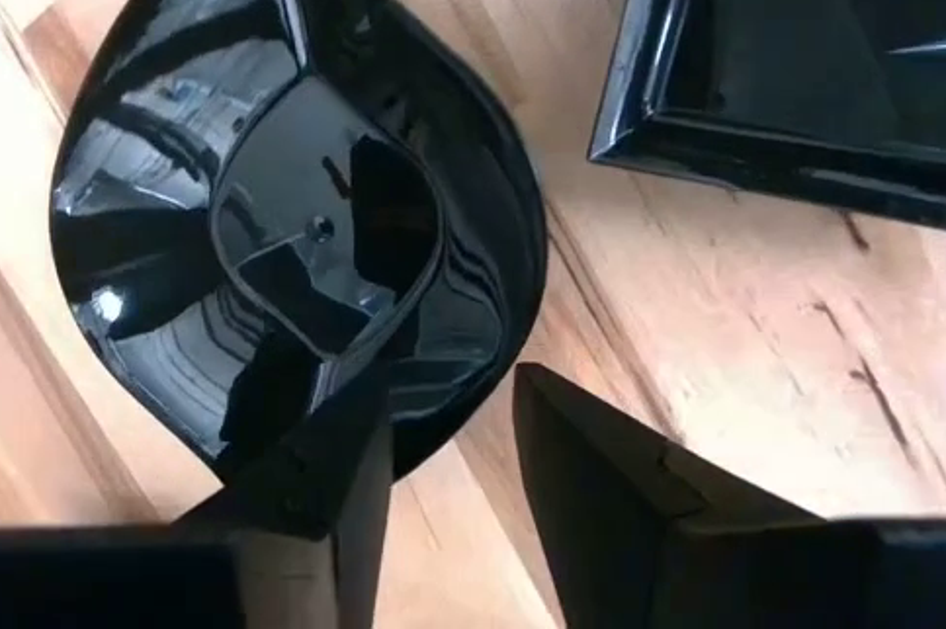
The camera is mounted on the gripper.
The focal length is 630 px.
**Question:** Suppose the lens faces north horizontally: is the square plate located at x=821, y=61 more to the east or west of the image centre?
**Answer:** east

**Question:** To set a sponge in the opposite half of the image from the part of the round scalloped plate located at x=292, y=219, should the robot put it in the right or left half?
**Answer:** right

